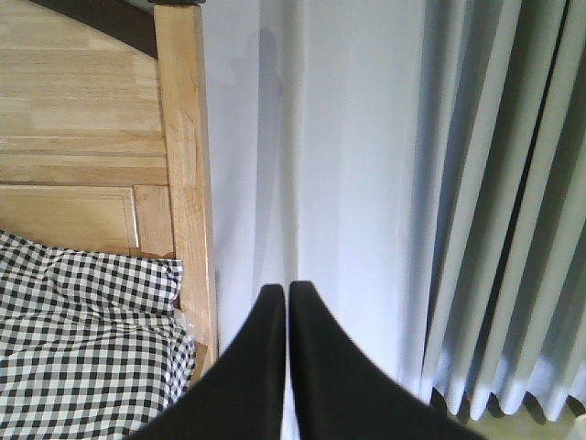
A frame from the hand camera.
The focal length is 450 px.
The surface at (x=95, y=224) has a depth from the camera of 84 centimetres.
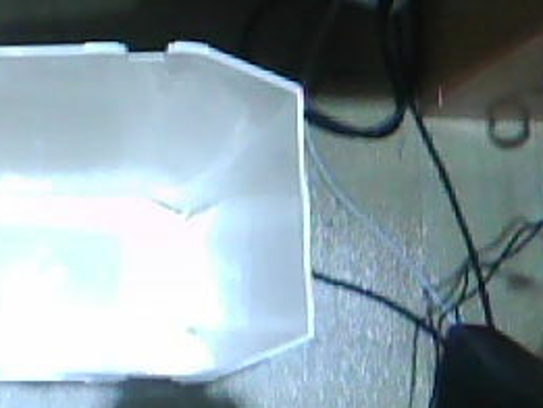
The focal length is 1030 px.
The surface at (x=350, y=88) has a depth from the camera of 108 centimetres.
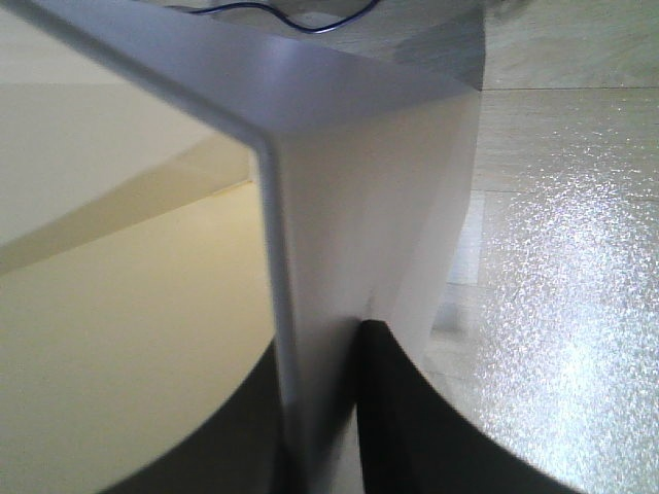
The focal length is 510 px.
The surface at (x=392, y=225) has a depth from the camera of 14 centimetres.
